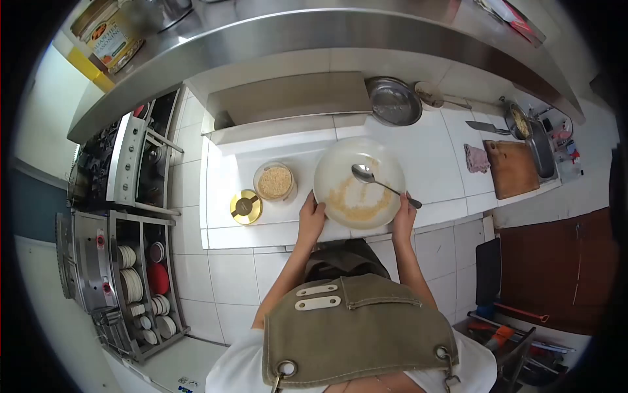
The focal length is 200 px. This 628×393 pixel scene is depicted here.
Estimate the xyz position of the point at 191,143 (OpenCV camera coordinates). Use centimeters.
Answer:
(-115.1, -46.5, 150.4)

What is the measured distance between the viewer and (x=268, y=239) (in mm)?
497

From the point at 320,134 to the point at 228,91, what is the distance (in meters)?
0.313

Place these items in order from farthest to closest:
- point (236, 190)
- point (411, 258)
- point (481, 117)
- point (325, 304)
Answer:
1. point (481, 117)
2. point (236, 190)
3. point (411, 258)
4. point (325, 304)

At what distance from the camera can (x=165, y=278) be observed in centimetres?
112.8

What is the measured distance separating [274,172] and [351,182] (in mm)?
195

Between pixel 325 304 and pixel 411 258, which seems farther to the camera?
pixel 411 258

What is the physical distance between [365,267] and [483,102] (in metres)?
0.865

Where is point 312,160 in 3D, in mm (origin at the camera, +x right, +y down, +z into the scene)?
(-17, -91, 528)

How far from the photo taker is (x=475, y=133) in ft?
1.800

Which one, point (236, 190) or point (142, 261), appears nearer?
point (236, 190)

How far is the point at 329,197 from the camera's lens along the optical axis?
1.640 ft

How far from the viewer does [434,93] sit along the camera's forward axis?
55.0 cm

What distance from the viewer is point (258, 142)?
0.535 m

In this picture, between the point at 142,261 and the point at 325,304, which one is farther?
the point at 142,261

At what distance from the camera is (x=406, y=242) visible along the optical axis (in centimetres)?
41.4

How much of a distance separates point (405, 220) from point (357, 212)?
12.5 cm

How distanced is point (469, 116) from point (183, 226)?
1.983 meters

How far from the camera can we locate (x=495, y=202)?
507 millimetres

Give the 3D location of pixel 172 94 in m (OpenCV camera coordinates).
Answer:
(-1.472, -1.002, 1.424)

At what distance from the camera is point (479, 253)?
129.6 cm

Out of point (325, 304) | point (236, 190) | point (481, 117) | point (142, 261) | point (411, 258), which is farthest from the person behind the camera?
point (142, 261)

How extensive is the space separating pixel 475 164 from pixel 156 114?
246.7 cm
